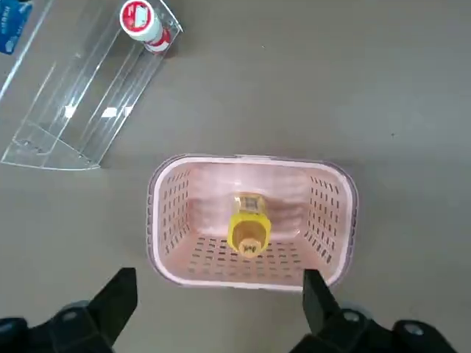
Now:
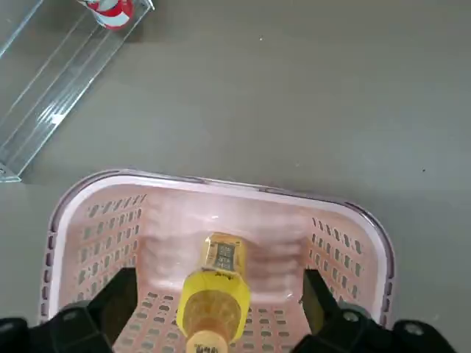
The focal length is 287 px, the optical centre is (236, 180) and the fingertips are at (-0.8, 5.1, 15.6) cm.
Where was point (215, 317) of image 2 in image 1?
[251, 233]
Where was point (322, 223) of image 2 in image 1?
[316, 178]
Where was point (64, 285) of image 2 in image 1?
[159, 226]
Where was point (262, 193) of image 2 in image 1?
[273, 161]
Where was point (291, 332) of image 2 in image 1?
[301, 254]
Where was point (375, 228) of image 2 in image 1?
[344, 177]
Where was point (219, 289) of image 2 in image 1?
[251, 219]
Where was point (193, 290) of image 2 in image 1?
[236, 221]
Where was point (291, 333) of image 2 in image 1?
[300, 255]
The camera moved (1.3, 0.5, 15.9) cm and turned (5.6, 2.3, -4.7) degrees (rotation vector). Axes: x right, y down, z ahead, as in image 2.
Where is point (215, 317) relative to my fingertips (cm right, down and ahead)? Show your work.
In image 1: (251, 233)
Lens distortion: small
Without the rotation = (251, 233) rotated by (-5.6, -2.3, 4.7) degrees = (234, 263)
Disparity in y = 263 - 317 = -54 px
Pixels from centre = 263 - 180 = 83 px
Depth = (focal length * move down - pixels from centre * move ahead) / disparity = (287 * 0.5 - 83 * 15.9) / (-54) = (143.5 - 1319.7) / (-54) = -1176.2 / (-54) = 21.8 cm
Right of the camera = (x - centre x) * depth / focal length = (215 - 236) * 21.8 / 287 = -1.6 cm
Down from the camera = (y - centre y) * depth / focal length = (317 - 180) * 21.8 / 287 = 10.4 cm
Offset = (right, down, depth) - fingertips = (-1.6, 10.4, 21.8) - (-0.8, 5.1, 15.6) = (-0.8, 5.3, 6.2) cm
Between the fingers? no
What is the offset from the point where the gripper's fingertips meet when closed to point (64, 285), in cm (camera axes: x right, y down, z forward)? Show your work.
In image 1: (159, 226)
Lens distortion: small
Without the rotation = (159, 226) rotated by (-5.6, -2.3, 4.7) degrees = (140, 249)
Disparity in x = 140 - 64 = 76 px
Pixels from centre = 140 - 236 = -96 px
Depth = (focal length * move right - pixels from centre * move ahead) / disparity = (287 * 1.3 - (-96) * 15.9) / 76 = (373.1 - (-1526.4)) / 76 = 1899.5 / 76 = 25.0 cm
Right of the camera ≈ -15.2 cm
Down from the camera ≈ 9.3 cm
Offset = (right, down, depth) - fingertips = (-15.2, 9.3, 25.0) - (-0.8, 5.1, 15.6) = (-14.4, 4.2, 9.4) cm
Between the fingers? no
